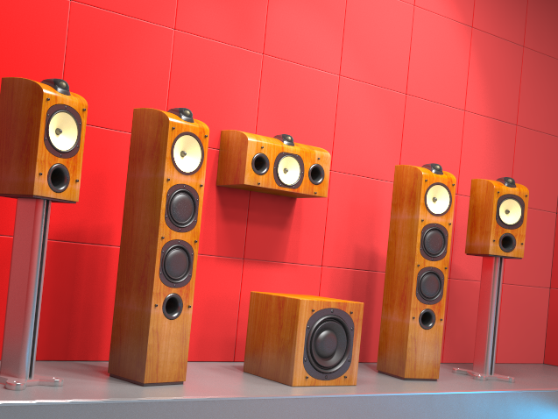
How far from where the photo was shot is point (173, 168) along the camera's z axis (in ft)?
9.40

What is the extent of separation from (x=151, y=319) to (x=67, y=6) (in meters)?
1.37

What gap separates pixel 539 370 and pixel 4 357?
337cm

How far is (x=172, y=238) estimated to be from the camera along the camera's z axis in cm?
287

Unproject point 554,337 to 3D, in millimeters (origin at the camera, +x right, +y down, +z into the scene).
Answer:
(1800, 837, 5200)

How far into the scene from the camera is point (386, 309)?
389cm

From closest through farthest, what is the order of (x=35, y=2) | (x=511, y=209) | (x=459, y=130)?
(x=35, y=2) < (x=511, y=209) < (x=459, y=130)

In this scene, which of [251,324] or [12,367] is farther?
[251,324]

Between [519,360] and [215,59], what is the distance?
9.39 feet

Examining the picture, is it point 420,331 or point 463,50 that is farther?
point 463,50

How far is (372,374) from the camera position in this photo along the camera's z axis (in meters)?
3.79

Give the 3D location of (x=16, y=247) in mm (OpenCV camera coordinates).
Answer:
(-913, 132, 2640)

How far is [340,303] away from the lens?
331cm

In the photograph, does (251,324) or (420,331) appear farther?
(420,331)

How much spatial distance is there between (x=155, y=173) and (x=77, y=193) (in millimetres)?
320

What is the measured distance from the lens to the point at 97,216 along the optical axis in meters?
3.28

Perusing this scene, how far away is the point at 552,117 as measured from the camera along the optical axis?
526cm

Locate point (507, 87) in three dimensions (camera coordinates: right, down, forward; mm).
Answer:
(1412, -755, 4976)

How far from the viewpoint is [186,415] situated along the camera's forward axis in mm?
2635

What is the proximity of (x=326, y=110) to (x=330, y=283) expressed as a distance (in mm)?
897

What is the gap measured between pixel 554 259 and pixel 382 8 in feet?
6.99

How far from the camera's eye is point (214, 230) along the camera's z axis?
3.64 metres

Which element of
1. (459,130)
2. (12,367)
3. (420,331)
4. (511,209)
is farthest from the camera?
(459,130)
